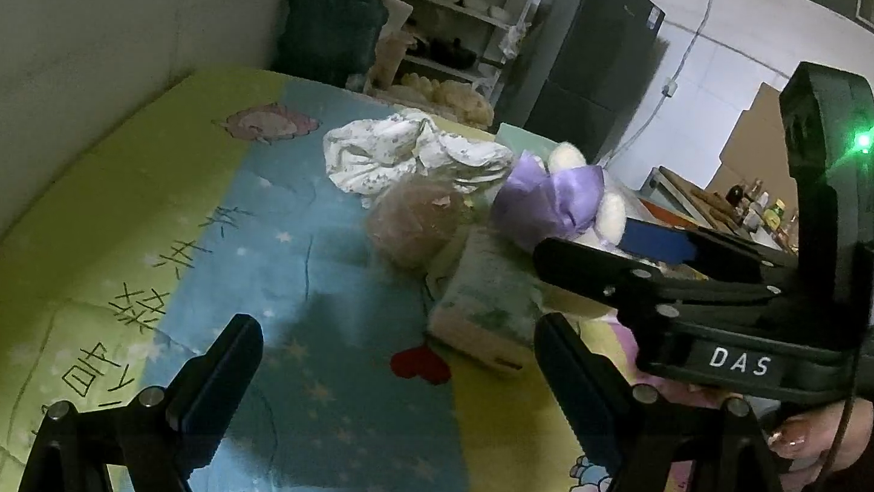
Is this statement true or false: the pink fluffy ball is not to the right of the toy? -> true
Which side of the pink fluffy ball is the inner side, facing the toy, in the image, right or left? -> right
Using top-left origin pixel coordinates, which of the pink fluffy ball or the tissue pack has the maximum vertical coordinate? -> the tissue pack
